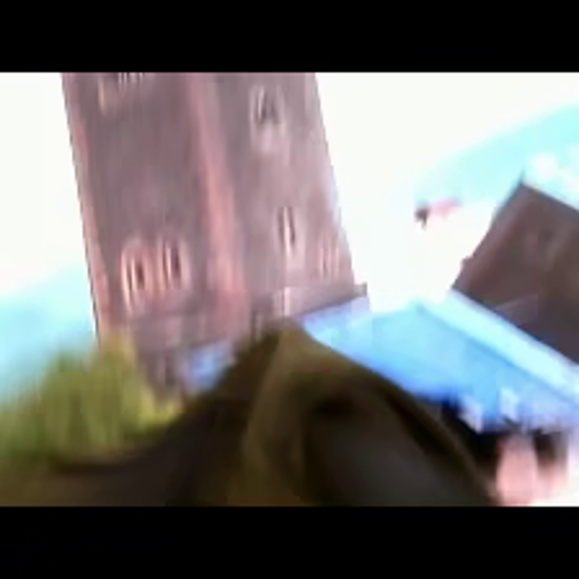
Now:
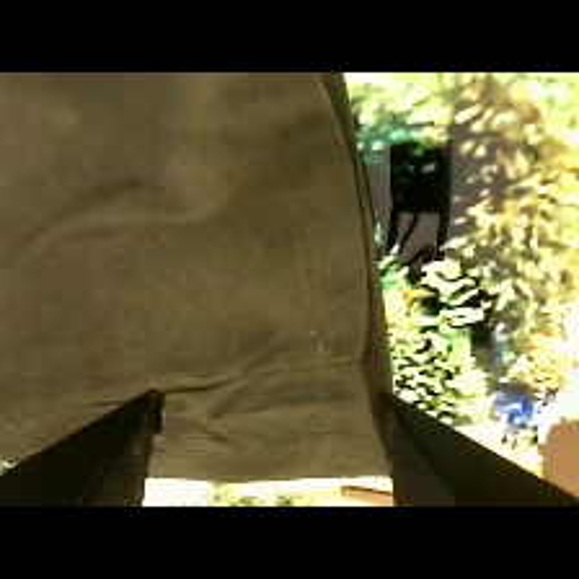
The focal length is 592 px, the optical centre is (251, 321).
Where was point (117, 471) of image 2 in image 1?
on the gripper
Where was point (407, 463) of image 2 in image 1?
on the gripper
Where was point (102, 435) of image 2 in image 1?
on the gripper
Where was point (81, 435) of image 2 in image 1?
on the gripper
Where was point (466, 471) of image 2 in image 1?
on the gripper
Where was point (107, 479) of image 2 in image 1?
on the gripper
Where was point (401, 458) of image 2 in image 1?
on the gripper
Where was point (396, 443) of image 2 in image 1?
on the gripper
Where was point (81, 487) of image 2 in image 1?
on the gripper
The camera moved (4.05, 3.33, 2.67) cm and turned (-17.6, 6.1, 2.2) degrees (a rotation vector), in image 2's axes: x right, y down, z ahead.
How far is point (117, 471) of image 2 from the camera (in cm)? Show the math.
Same point in image 1: it moves with the camera, so can't triangulate
Depth: about 13.1 cm
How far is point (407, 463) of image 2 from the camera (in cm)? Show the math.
Same point in image 1: it moves with the camera, so can't triangulate
Depth: about 14.3 cm
